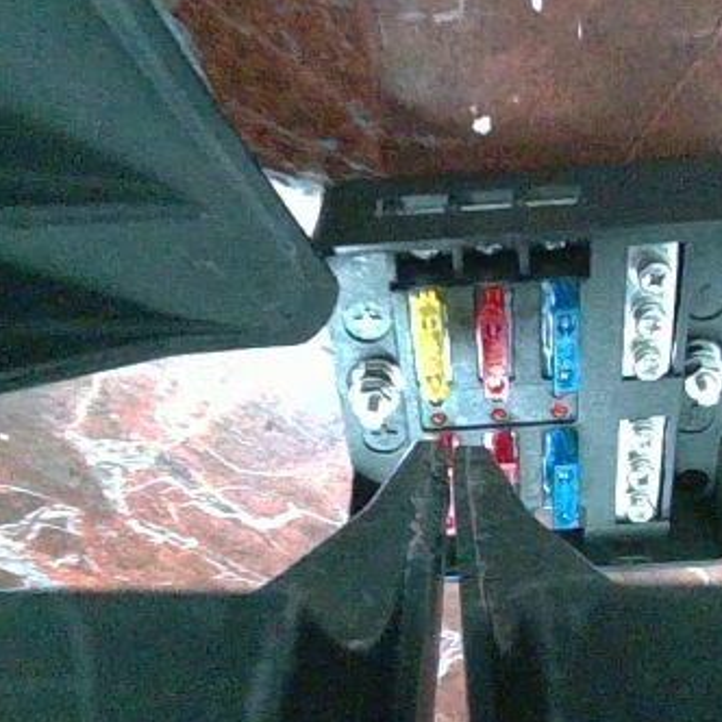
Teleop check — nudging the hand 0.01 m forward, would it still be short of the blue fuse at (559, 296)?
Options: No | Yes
Yes
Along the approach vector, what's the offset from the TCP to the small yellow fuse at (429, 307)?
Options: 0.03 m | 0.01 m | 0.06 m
0.03 m
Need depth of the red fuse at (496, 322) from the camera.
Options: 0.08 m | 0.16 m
0.16 m
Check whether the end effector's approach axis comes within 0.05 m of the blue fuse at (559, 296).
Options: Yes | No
Yes
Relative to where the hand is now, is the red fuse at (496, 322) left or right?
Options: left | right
right
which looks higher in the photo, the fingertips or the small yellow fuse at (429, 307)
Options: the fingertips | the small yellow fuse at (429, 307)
the small yellow fuse at (429, 307)
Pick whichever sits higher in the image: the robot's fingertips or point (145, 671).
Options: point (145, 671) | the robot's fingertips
the robot's fingertips
